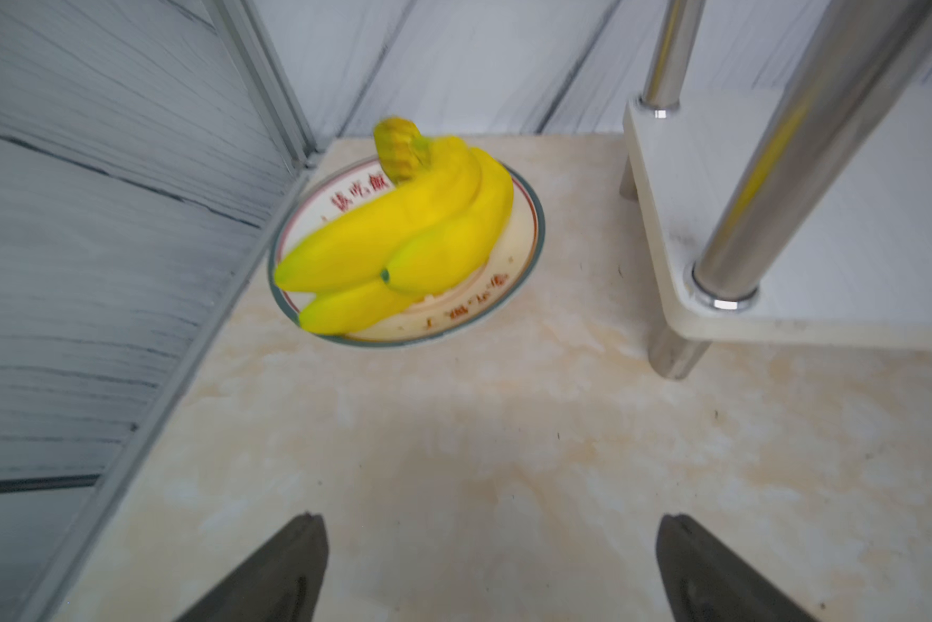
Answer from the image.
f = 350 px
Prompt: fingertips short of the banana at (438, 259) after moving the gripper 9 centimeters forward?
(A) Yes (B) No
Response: A

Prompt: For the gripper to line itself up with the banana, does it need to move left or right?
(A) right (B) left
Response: B

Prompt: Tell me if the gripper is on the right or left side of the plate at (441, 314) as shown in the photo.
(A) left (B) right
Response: B

